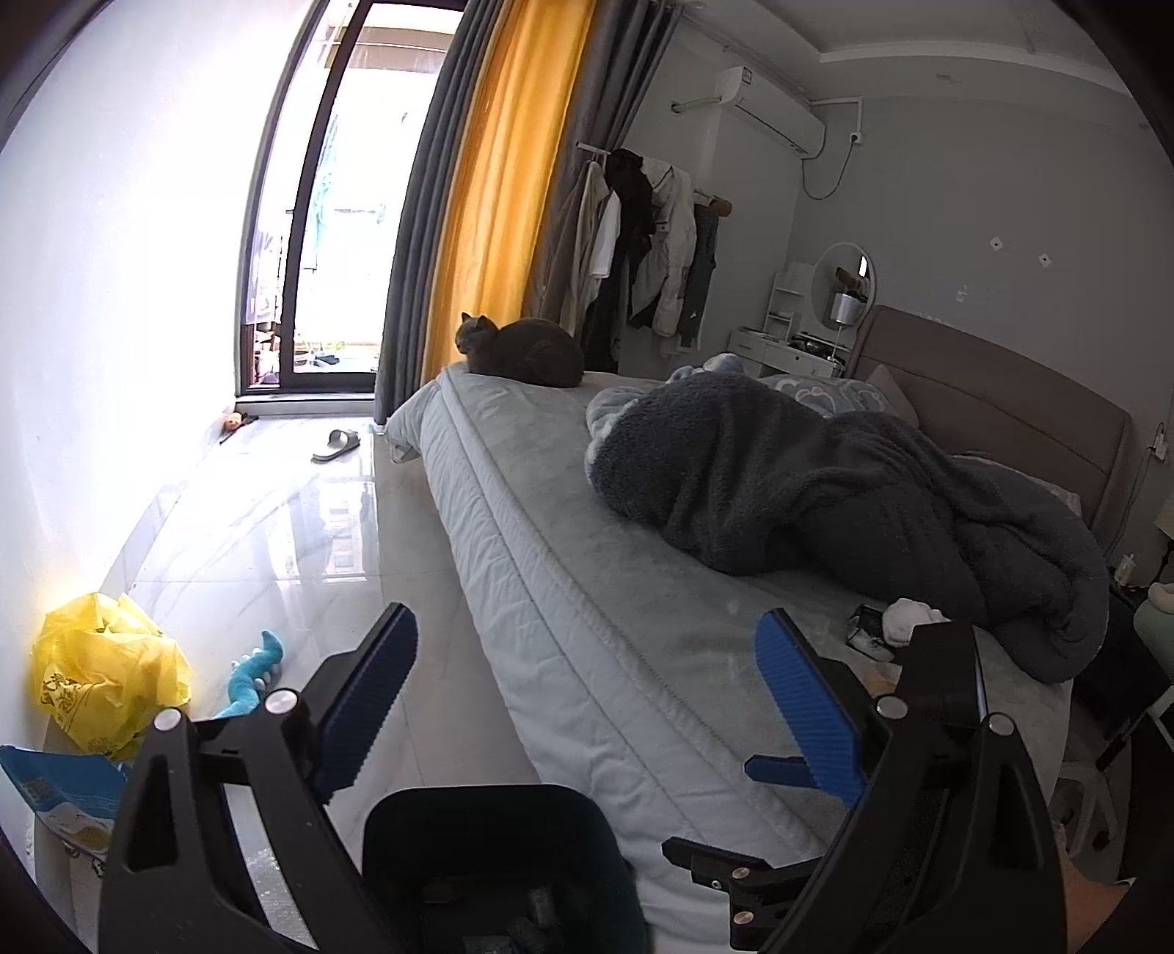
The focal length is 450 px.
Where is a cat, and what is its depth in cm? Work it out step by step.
Position in the image: (532, 349)
Edge pixels: (455, 338), (583, 359)
Span in pixels = √((583 - 455)² + (359 - 338)²) = 130 px
Actual span ≈ 33.6 cm
Distance = focal length · actual span / span in pixels = 450 · 33.6 / 130 = 116.3 cm
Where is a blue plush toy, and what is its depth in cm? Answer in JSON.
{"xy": [254, 671], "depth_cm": 60.1}
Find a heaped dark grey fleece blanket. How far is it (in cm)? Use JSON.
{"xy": [739, 475], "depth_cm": 45.1}
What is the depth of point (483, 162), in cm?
147.6
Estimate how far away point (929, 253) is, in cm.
160.9
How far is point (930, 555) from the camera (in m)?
0.447
